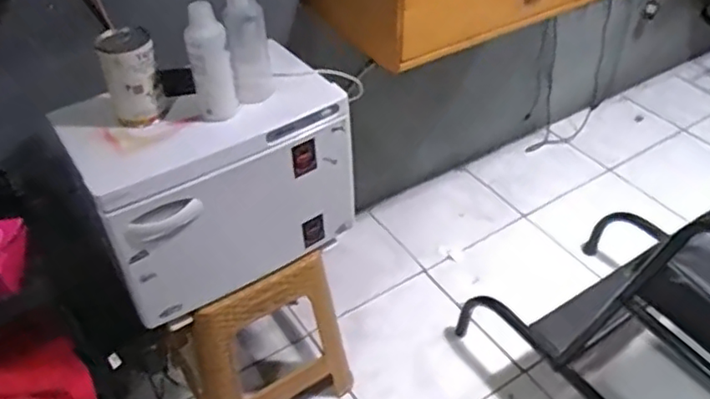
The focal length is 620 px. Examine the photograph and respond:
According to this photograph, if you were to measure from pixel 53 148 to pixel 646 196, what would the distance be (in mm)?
1762

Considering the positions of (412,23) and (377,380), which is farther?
(377,380)

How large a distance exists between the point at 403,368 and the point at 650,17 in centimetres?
153.9

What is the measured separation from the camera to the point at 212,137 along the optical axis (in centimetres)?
98.5

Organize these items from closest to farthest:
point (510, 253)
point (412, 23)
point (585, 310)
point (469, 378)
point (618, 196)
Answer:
1. point (412, 23)
2. point (585, 310)
3. point (469, 378)
4. point (510, 253)
5. point (618, 196)

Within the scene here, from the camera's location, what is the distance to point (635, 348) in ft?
5.248

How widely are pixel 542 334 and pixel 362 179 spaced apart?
64.1 cm

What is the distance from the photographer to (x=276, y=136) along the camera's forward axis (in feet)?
3.329

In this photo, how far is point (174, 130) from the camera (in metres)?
1.001

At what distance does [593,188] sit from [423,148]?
57.8cm

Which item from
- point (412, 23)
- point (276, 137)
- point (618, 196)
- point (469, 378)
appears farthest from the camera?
point (618, 196)

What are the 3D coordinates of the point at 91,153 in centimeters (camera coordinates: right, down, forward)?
(-40.1, -7.1, 94.1)

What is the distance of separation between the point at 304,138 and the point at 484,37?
0.517 meters

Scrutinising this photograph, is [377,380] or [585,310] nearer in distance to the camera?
[585,310]

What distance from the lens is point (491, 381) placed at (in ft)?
5.091

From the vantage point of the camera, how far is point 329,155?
3.633ft

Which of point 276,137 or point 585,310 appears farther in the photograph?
point 585,310

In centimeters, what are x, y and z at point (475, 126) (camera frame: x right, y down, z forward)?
(41.7, -25.3, 216.1)

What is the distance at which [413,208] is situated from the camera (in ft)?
6.404

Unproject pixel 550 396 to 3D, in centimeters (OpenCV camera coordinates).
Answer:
(46.7, 46.9, 150.0)

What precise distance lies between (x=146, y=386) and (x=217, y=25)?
2.851 feet

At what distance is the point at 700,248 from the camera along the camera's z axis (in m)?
1.134

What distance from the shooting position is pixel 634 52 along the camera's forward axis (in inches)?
89.23
